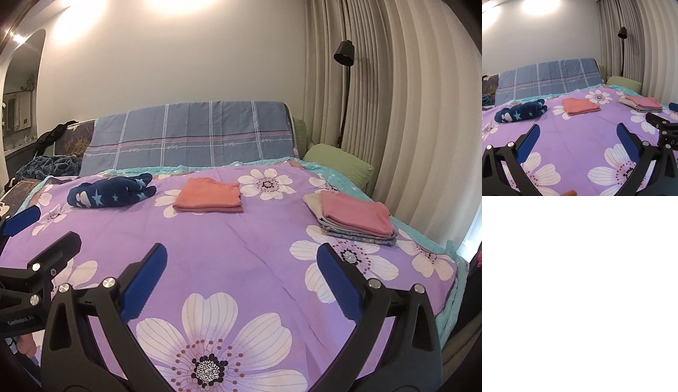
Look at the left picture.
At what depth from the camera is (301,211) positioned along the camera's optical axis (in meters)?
0.536

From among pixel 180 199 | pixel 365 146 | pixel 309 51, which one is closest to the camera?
pixel 180 199

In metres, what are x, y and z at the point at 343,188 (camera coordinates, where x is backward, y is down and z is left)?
(-0.757, -0.013, -0.471)

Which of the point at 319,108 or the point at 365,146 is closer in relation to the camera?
the point at 365,146

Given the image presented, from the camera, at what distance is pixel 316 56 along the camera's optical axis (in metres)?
1.172

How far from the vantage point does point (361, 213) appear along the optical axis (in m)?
0.404

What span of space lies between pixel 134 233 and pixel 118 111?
4.066 feet

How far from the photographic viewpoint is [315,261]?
31.2 cm

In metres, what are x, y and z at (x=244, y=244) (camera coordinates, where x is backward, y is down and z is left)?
(-0.368, 0.110, -0.006)

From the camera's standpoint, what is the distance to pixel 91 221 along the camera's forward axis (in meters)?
0.420

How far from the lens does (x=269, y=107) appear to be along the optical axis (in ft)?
4.177

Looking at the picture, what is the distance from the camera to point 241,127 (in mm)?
1213

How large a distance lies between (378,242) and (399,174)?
706mm

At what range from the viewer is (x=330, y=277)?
8.9cm

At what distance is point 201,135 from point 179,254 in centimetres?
94.2

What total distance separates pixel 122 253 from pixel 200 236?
185 mm

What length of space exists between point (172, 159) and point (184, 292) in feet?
3.023

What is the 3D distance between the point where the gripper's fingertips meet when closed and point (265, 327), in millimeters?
185

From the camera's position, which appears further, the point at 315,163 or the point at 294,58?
the point at 294,58

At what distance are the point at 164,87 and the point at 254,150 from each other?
2.780 feet

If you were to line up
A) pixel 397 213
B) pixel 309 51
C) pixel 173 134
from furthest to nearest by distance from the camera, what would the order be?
1. pixel 309 51
2. pixel 173 134
3. pixel 397 213

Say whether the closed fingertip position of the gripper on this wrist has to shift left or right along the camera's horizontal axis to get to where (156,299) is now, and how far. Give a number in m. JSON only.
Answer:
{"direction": "left", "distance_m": 0.144}

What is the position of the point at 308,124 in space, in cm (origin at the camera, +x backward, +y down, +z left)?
(-150.1, -59.4, -60.2)

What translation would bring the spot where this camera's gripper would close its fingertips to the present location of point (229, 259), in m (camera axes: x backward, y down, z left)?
(-0.204, 0.093, 0.023)

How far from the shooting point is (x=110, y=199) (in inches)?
18.86

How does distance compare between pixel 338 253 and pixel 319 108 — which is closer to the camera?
pixel 338 253

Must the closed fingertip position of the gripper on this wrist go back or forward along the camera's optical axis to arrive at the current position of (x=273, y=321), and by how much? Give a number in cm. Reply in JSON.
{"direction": "forward", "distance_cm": 9.3}
